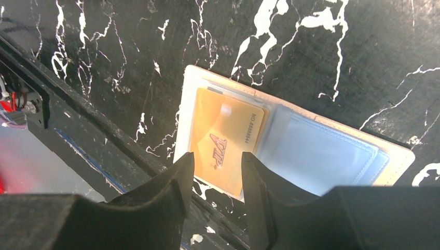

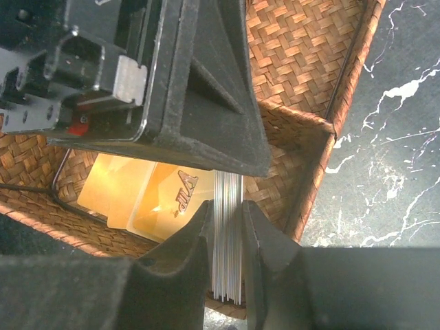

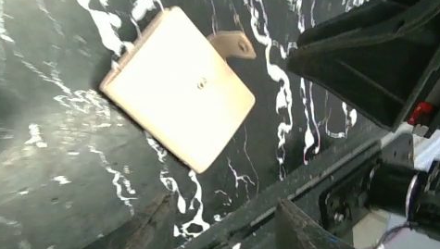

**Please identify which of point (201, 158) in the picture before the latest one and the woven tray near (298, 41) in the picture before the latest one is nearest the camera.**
point (201, 158) in the picture before the latest one

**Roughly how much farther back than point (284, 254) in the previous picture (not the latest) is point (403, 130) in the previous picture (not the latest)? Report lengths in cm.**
14.8 cm

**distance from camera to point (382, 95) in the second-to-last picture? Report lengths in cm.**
23.2 cm

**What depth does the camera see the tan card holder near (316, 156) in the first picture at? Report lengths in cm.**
15.2 cm

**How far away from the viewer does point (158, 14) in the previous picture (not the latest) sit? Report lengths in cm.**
7.1 cm

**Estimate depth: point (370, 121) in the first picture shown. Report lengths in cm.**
13.3 cm

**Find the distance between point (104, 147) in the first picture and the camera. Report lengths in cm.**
29.3 cm

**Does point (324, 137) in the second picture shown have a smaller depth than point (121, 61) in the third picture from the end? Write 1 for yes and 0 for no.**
1

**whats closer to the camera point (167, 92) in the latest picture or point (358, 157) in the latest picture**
point (167, 92) in the latest picture

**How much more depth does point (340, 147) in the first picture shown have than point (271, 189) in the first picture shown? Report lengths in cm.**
6.1 cm

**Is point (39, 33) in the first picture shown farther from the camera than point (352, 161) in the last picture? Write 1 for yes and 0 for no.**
0

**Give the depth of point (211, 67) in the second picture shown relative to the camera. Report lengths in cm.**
10.3 cm

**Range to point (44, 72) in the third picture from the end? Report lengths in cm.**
28.8 cm

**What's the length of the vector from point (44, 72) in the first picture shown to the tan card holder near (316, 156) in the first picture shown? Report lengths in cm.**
33.5 cm

